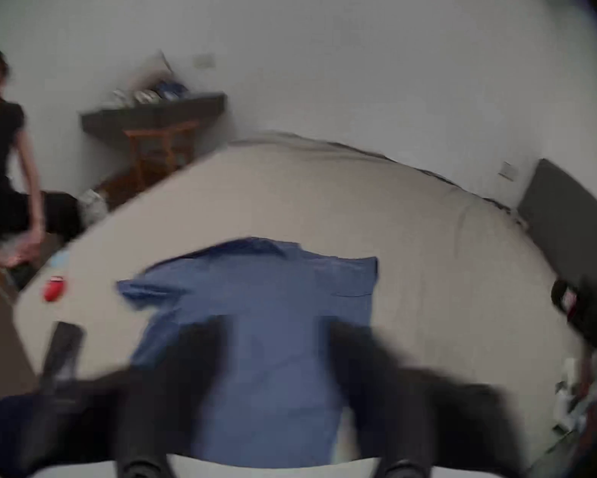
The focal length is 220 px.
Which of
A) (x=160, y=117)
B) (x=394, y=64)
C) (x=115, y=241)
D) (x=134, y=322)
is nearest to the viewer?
(x=134, y=322)

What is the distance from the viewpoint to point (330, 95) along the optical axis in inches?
41.68

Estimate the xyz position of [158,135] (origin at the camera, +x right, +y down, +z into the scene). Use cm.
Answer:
(-65.5, -49.0, 79.5)

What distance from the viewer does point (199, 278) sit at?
0.367m

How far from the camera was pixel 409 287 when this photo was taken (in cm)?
43.9

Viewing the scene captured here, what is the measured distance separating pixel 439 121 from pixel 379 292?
117.2 centimetres

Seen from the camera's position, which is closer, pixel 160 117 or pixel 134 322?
pixel 134 322

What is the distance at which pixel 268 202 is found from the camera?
0.603 meters

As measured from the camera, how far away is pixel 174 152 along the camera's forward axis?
1.168 m

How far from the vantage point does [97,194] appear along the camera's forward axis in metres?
0.765

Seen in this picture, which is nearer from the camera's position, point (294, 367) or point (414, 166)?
point (294, 367)

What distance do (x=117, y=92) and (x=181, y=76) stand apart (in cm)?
50.2

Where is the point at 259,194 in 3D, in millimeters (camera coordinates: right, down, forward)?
(-115, -133, 631)

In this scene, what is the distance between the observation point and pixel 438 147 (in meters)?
1.075

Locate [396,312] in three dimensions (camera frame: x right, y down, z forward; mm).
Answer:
(195, 144, 386)

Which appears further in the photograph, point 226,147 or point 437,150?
point 437,150

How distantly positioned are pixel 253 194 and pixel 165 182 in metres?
0.319

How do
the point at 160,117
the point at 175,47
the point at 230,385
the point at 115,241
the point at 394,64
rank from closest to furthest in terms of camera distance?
1. the point at 230,385
2. the point at 115,241
3. the point at 160,117
4. the point at 394,64
5. the point at 175,47

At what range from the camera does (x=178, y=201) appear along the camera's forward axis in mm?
547

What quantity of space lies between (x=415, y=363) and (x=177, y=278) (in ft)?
1.487

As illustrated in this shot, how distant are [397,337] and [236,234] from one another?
1.316 ft

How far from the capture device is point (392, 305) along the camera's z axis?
1.302 feet

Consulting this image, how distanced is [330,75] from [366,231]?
3.237ft
